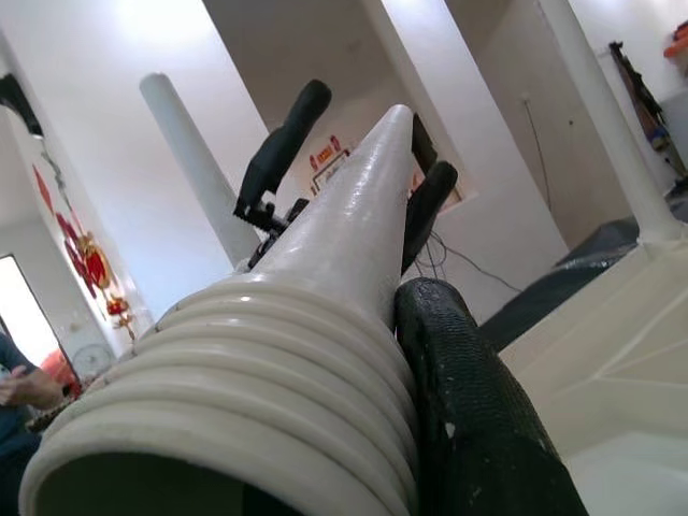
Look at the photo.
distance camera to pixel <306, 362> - 0.067 m
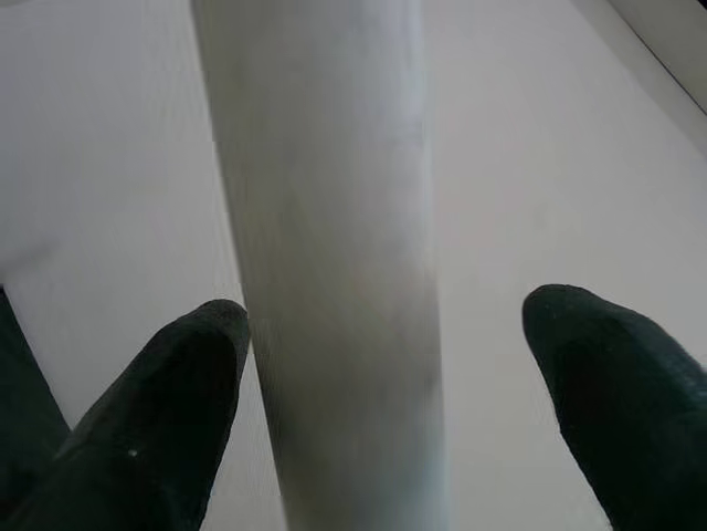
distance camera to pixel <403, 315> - 0.078 m
